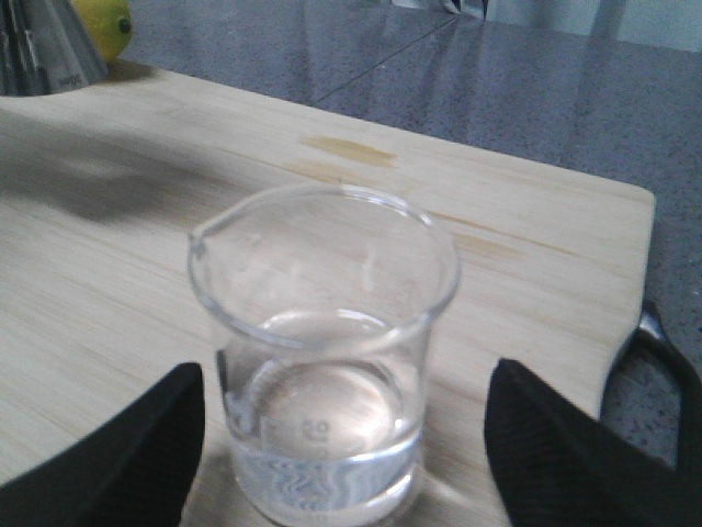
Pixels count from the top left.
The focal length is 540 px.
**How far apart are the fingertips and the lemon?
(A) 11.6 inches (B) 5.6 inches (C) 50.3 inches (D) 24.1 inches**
A

